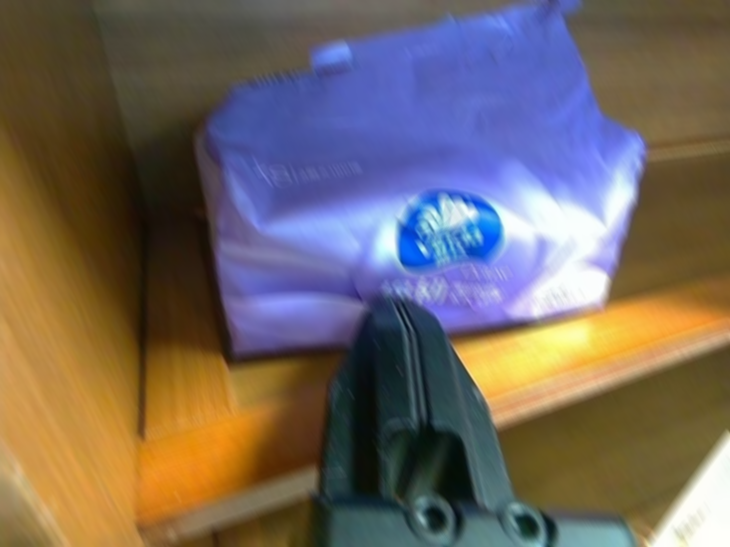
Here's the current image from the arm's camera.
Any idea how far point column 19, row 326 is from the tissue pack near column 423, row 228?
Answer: 8.2 centimeters.
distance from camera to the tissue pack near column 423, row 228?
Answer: 11.2 centimeters.
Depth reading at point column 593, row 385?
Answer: 12.8 centimeters.
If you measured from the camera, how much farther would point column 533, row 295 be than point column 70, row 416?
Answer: 6.0 centimeters.
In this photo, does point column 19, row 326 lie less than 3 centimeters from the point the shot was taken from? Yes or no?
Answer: No.
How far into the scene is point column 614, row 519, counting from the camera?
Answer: 6.4 centimeters.
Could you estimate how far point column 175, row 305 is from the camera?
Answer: 15.1 centimeters.
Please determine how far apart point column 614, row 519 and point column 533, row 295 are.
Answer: 7.9 centimeters.
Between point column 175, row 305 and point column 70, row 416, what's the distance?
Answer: 7.8 centimeters.
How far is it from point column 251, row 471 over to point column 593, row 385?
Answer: 9.6 centimeters.
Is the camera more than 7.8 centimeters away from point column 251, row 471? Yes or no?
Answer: Yes.
